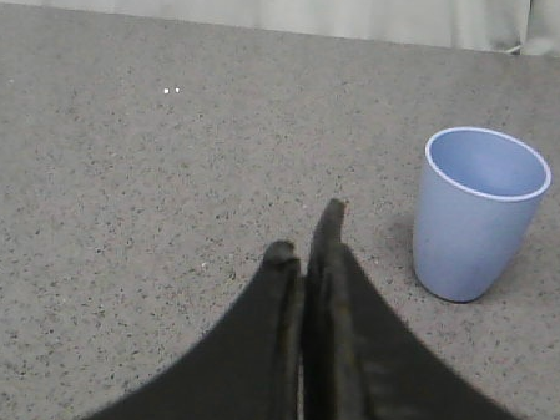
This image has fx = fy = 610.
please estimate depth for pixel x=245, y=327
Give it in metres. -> 0.089m
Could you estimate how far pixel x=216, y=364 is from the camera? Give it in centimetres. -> 7.8cm
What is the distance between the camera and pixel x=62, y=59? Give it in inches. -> 26.0in
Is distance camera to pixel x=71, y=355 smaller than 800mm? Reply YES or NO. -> YES
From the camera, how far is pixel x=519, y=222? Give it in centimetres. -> 36.9cm
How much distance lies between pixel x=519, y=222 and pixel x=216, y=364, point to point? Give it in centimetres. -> 32.9cm
